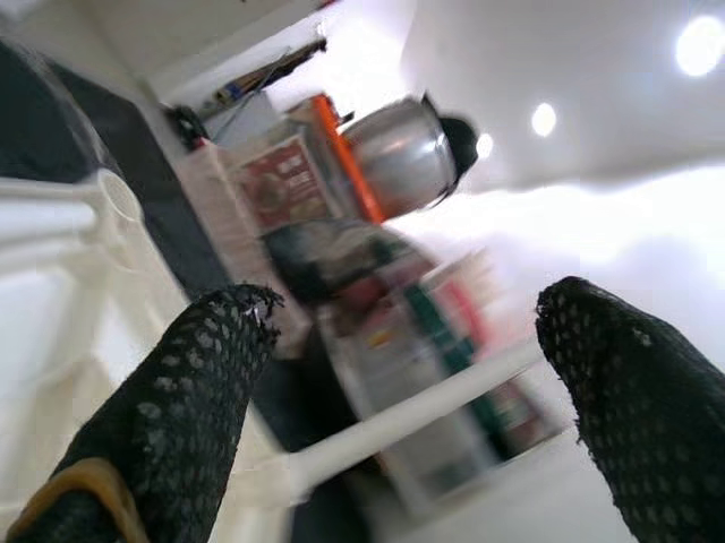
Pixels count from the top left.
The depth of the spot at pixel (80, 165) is 432 mm.
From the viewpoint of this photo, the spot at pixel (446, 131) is 1013 mm away.
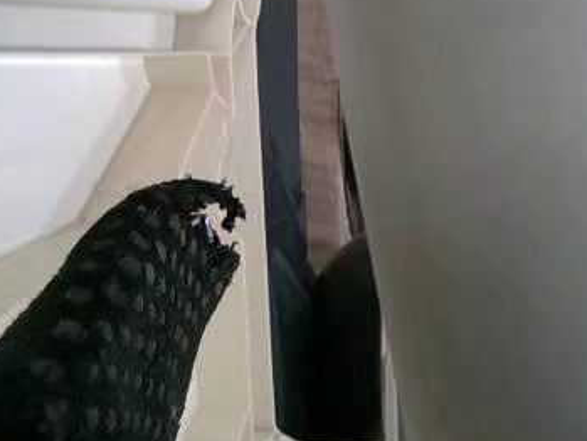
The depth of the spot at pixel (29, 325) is 67 mm.
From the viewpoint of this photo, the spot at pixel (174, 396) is 76 mm away.
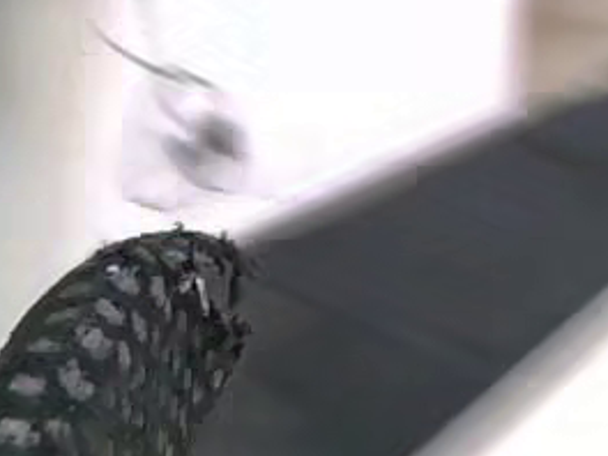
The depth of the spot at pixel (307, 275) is 392 mm.
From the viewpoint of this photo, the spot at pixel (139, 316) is 80 mm away.
